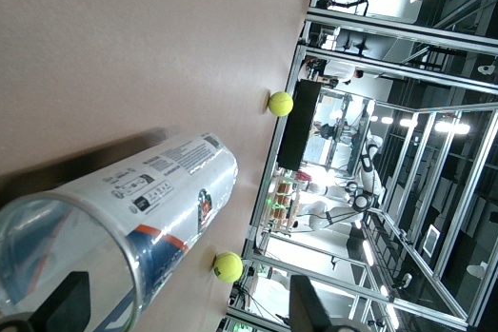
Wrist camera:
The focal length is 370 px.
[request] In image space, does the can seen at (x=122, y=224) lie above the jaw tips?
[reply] yes
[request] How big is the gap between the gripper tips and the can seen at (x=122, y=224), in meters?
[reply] 0.045 m
